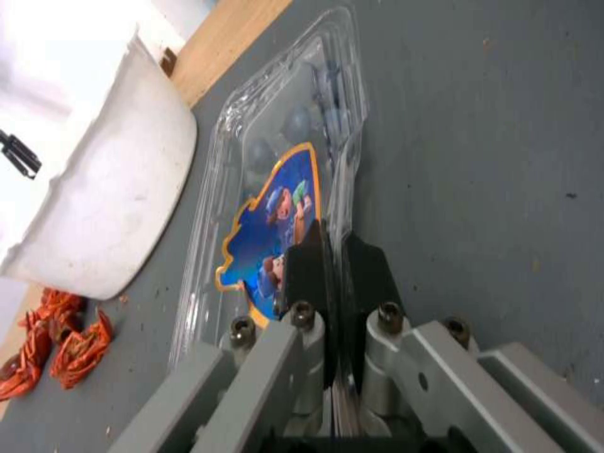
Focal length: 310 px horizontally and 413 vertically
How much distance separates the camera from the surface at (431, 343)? 72 mm
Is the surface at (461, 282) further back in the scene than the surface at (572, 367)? yes
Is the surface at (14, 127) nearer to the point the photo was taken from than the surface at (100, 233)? no
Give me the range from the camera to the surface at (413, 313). 112 mm
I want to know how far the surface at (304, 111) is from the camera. 190 mm
